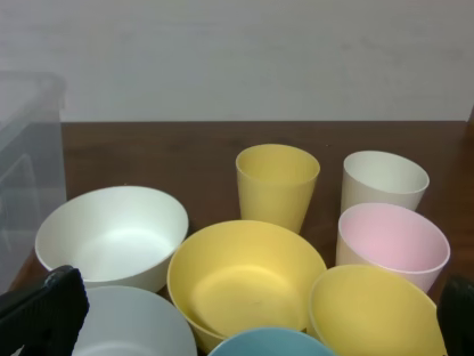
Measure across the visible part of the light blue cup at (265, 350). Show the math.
True size ≈ 5.8 cm
Edge pixels: (212, 350), (331, 350)
Apparent size = 331 − 212 = 119 px
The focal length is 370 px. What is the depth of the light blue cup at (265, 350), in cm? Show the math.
Depth = focal length × true size ÷ apparent size = 370 × 5.8 ÷ 119 = 18.0 cm
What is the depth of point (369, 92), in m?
0.650
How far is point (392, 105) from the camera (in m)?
0.671
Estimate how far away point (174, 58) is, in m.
0.567
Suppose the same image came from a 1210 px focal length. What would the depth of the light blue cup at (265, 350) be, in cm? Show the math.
Depth = focal length × true size ÷ apparent size = 1210 × 5.8 ÷ 119 = 59.0 cm
